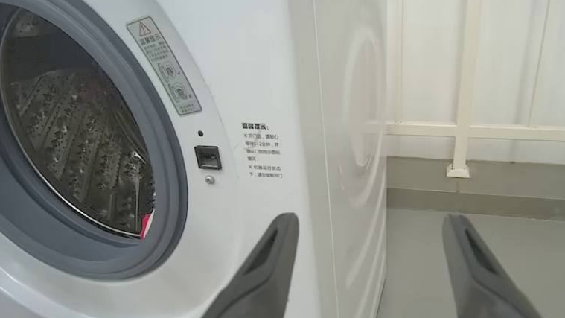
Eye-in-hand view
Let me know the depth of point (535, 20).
1061 millimetres.
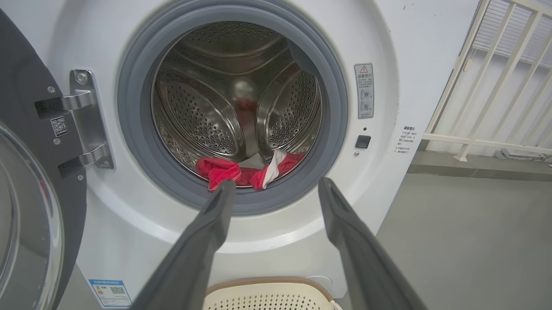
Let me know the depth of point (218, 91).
636 millimetres.
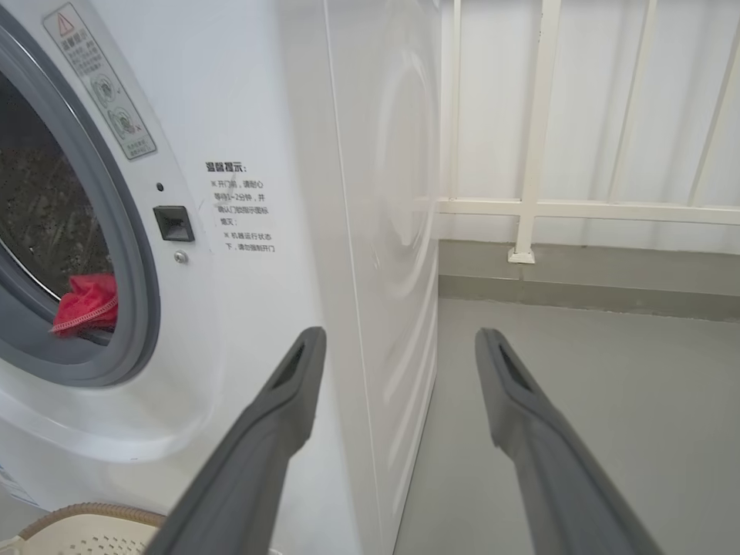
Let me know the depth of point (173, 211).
240 millimetres.
